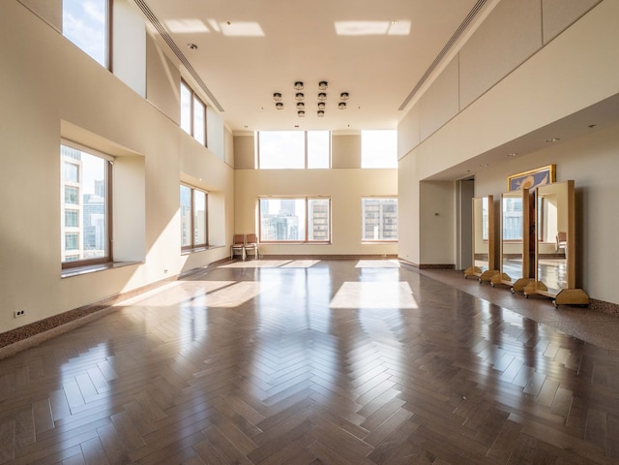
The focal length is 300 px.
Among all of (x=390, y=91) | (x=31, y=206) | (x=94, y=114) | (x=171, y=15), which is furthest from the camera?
(x=390, y=91)

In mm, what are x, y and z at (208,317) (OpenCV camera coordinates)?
(-1270, 1063, 3709)

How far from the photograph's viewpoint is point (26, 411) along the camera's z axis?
1.81 meters

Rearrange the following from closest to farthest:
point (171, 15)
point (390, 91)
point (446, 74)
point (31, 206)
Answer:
1. point (31, 206)
2. point (171, 15)
3. point (446, 74)
4. point (390, 91)

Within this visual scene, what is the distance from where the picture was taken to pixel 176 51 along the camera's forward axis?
571cm

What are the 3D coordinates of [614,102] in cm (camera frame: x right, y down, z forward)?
(299, -128, 290)

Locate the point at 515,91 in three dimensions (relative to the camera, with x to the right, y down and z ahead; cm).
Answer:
(281, -192, 404)

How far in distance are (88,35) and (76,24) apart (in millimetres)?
246

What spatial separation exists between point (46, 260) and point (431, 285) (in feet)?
19.3

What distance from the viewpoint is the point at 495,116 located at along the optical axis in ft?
14.6

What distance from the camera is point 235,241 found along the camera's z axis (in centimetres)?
1079

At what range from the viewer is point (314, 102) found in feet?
26.5

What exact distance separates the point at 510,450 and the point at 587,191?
13.7 feet

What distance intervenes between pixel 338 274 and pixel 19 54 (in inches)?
244

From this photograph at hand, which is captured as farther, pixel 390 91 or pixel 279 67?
pixel 390 91

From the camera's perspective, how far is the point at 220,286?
19.0ft

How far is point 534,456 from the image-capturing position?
1.41m

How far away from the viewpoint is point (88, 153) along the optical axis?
4.46m

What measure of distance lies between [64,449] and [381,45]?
6.62m

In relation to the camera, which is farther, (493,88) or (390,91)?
(390,91)

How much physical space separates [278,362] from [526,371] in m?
1.91

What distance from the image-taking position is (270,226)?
11258mm

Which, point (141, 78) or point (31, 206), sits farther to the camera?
point (141, 78)
